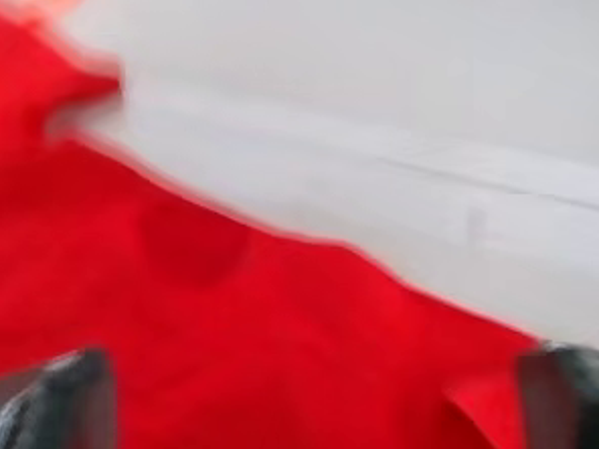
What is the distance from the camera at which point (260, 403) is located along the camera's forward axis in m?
0.195

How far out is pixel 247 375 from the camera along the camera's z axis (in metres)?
0.201

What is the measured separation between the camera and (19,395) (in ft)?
0.242

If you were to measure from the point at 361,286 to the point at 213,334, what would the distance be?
0.144ft

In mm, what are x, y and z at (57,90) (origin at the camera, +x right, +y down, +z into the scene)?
(-92, -51, 300)

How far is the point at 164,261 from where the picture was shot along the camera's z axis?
0.232 m

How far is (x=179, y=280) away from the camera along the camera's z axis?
226 mm

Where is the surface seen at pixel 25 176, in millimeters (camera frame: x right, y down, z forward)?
(-94, -16, 267)

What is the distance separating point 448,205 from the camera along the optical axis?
0.834ft

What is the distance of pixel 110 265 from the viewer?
23.1 cm

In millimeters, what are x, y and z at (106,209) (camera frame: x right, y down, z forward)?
(-62, -5, 253)

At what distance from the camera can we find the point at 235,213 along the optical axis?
0.839 feet

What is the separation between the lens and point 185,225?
245 millimetres
